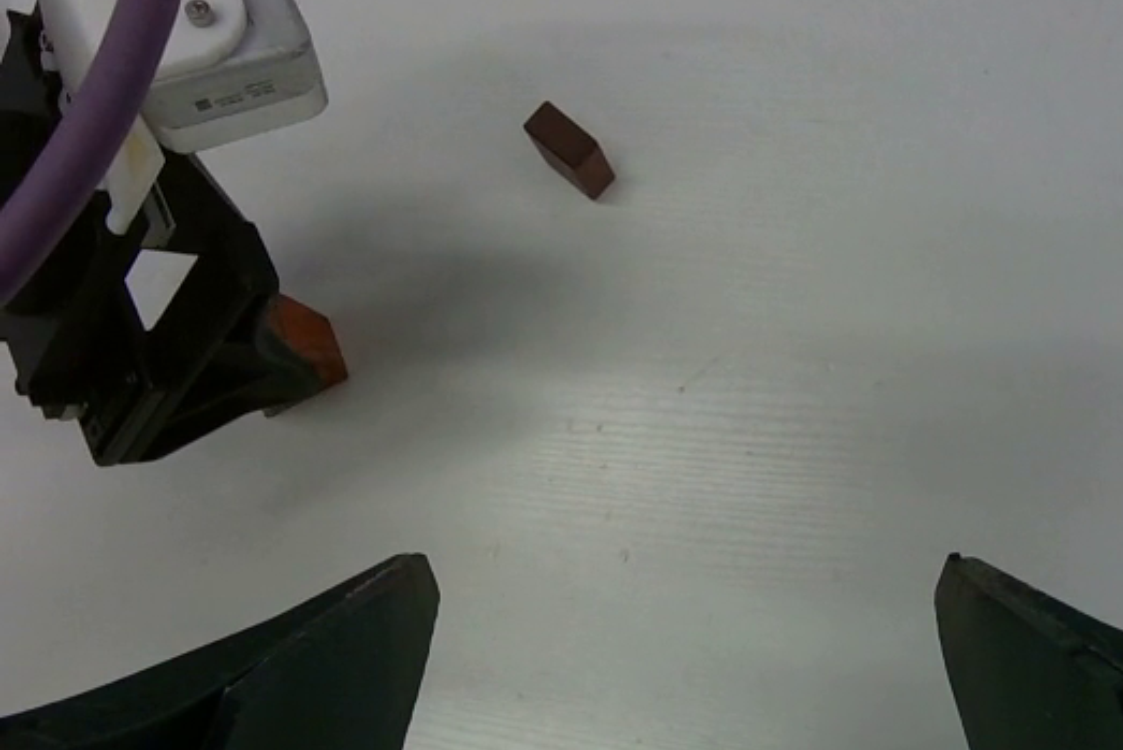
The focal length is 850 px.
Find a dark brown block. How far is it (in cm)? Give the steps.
Location: (570, 149)
Opposite edges: (533, 112), (606, 185)
Span in pixels = √((606 − 533)² + (185 − 112)²) = 103 px
Real span ≈ 3.8 cm
Distance = focal length × real span / span in pixels = 850 × 3.8 / 103 = 31.4 cm
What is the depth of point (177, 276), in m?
0.374
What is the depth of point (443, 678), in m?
0.329
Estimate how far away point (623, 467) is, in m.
0.328
